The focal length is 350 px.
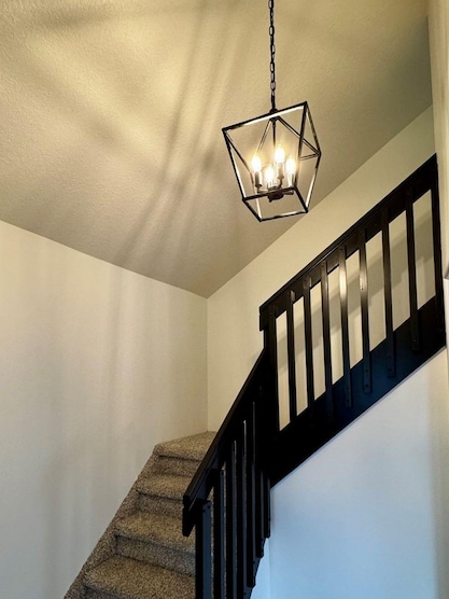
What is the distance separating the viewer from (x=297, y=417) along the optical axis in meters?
2.09

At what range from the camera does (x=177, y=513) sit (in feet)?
6.95

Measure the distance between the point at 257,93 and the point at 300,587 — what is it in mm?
2789

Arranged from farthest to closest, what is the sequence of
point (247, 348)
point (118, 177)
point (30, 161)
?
point (247, 348)
point (118, 177)
point (30, 161)

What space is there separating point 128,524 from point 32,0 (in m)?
2.48

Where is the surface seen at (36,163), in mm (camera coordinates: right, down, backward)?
(-832, -573, -1652)

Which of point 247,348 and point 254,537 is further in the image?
point 247,348

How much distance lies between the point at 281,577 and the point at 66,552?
1276 millimetres

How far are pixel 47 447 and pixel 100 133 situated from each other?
5.12 ft

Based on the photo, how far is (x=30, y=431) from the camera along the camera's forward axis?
1.67m

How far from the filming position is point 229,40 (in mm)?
1808

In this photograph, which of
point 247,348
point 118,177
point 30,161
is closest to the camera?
point 30,161

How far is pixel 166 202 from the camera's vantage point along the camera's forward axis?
7.37 ft

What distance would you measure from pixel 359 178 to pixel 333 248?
1.13 metres

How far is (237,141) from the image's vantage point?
7.44 feet

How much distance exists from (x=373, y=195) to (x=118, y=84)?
2045mm

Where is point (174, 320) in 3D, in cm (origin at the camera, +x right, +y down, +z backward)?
(-42, 21, -297)

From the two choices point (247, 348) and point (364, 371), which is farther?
point (247, 348)

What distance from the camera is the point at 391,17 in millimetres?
2108

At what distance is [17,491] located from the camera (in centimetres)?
156

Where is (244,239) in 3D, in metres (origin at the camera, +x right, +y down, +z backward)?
(0.16, -0.44, -2.96)

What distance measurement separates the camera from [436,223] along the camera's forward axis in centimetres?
205

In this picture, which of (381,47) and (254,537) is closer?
(254,537)
